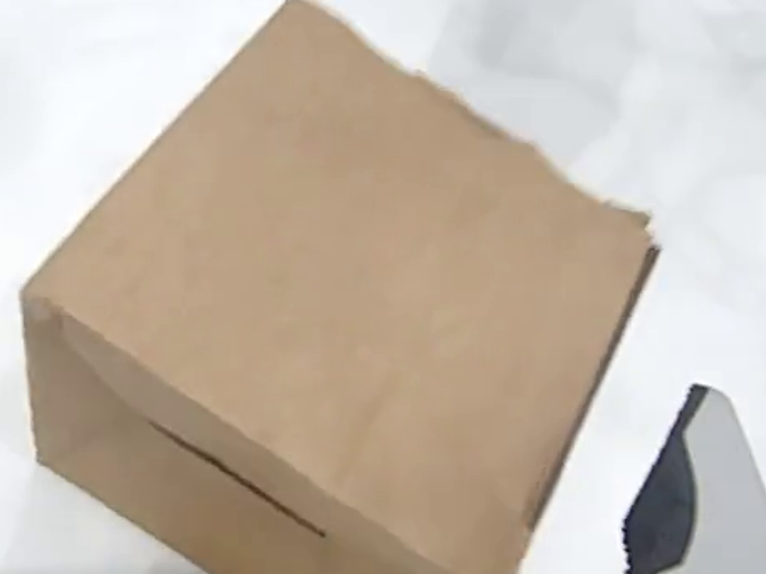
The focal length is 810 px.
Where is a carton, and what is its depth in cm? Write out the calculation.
Pixel: (333, 328)
Edges: (108, 190), (557, 480)
Span in pixels = √((557 − 108)² + (480 − 190)²) = 535 px
True span ≈ 7.8 cm
Distance from the camera = focal length × true span ÷ span in pixels = 810 × 7.8 ÷ 535 = 11.8 cm
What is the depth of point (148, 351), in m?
0.111
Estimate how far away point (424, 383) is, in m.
0.117
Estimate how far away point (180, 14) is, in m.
0.245
